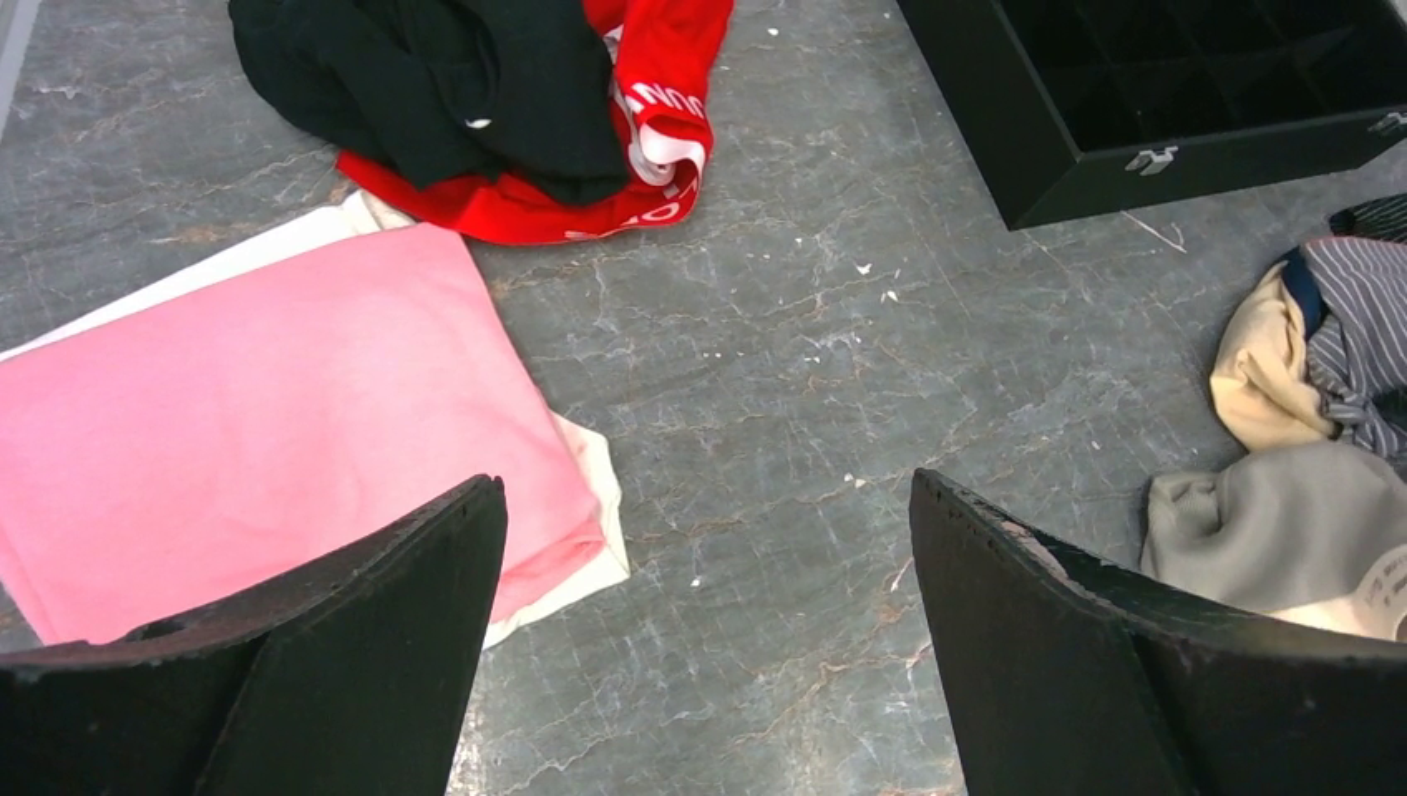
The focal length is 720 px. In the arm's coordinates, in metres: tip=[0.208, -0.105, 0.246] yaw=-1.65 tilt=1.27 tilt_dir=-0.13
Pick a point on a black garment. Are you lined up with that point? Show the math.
Black garment: at (452, 87)
Where the gripper would land if it went straight down: (628, 608)
Error right in the image ≈ -0.113 m
Error up in the image ≈ 0.269 m
Image right, in the arm's axes = (cos(yaw), sin(yaw)) = (cos(-1.65), sin(-1.65)) = (-0.079, -0.997)
Image up, in the arm's axes = (-sin(yaw), cos(yaw)) = (0.997, -0.079)
Move = error right · image right + error up · image up = -0.113 · (-0.079, -0.997) + 0.269 · (0.997, -0.079) = (0.277, 0.091) m
New position = tip + move = (0.208, -0.105) + (0.277, 0.091) = (0.485, -0.014) m
Distance to move = √(0.277² + 0.091²) = 0.292 m
Lined up (within 0.02 m)? 0.292 ≥ 0.02, so no
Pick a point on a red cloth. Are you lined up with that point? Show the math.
Red cloth: at (666, 158)
Where the gripper would land if it went straight down: (628, 608)
Error right in the image ≈ 0.006 m
Error up in the image ≈ 0.235 m
Image right, in the arm's axes = (cos(yaw), sin(yaw)) = (cos(-1.65), sin(-1.65)) = (-0.079, -0.997)
Image up, in the arm's axes = (-sin(yaw), cos(yaw)) = (0.997, -0.079)
Move = error right · image right + error up · image up = 0.006 · (-0.079, -0.997) + 0.235 · (0.997, -0.079) = (0.234, -0.025) m
New position = tip + move = (0.208, -0.105) + (0.234, -0.025) = (0.442, -0.130) m
Distance to move = √(0.234² + (-0.025)²) = 0.235 m
Lined up (within 0.02 m)? 0.235 ≥ 0.02, so no
